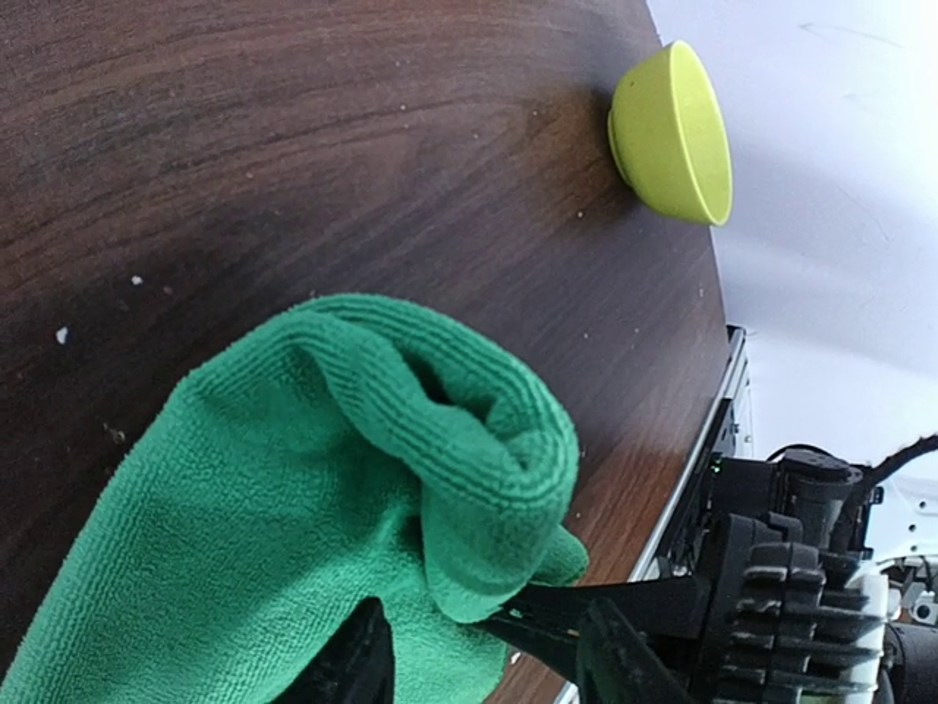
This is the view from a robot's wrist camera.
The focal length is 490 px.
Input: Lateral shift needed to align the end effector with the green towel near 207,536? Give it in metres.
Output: My estimate is 0.059 m left.
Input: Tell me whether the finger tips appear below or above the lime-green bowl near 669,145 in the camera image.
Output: In the camera image, the finger tips are below the lime-green bowl near 669,145.
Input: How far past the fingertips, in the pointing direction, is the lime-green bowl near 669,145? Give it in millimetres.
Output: Close to 180 mm.
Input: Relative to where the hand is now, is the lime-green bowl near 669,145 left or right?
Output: Going by the photo, right.
